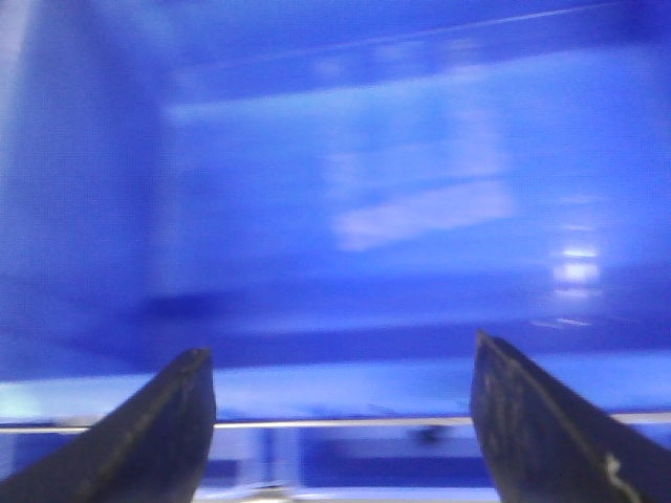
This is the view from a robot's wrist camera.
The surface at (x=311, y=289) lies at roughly 40 cm from the camera.
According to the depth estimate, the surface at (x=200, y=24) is 41 cm from the camera.
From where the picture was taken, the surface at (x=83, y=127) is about 34 cm away.
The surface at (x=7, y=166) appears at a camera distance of 28 cm.
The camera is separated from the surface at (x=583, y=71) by 38 cm.
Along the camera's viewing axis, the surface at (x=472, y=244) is 38 cm out.
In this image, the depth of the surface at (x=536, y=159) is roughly 38 cm.
